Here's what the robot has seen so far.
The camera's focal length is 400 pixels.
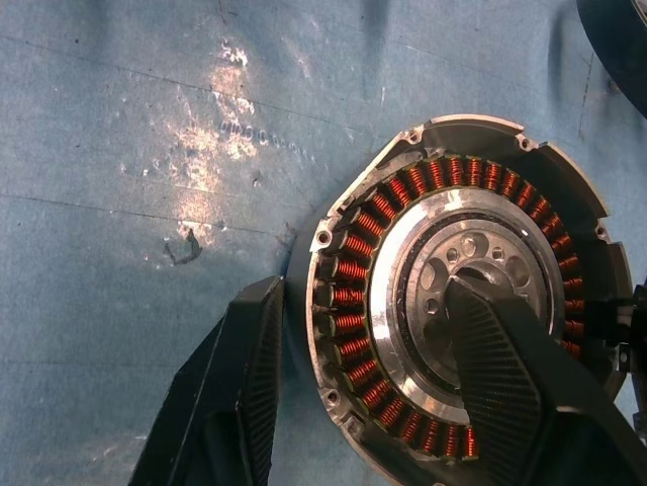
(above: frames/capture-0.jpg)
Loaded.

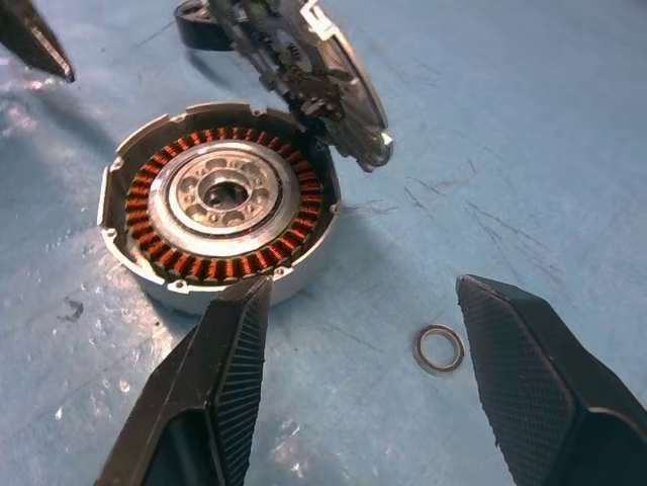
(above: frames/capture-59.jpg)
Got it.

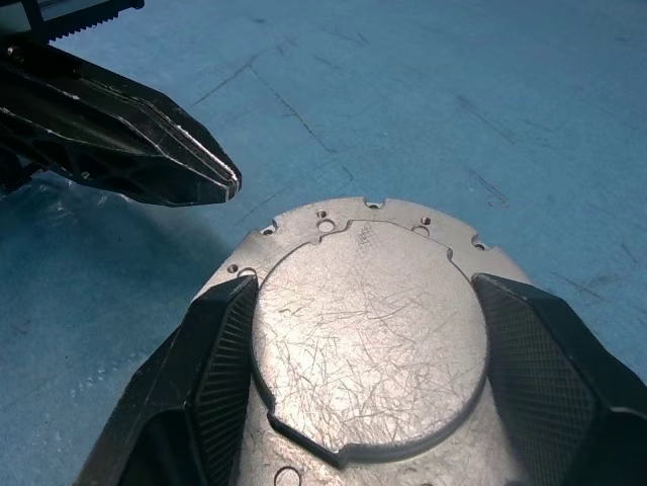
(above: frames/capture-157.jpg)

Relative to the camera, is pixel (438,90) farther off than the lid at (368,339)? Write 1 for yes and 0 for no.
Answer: 1
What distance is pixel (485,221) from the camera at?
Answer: 6.6 inches
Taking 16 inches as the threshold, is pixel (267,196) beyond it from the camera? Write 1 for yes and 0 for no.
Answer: 0
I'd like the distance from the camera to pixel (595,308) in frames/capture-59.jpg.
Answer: 7.3 inches
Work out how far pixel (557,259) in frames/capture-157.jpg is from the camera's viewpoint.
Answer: 6.2 inches
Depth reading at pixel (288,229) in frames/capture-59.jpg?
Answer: 6.4 inches
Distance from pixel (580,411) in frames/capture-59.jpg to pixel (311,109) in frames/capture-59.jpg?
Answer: 5.2 inches
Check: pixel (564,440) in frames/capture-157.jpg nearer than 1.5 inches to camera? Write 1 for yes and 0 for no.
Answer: 0
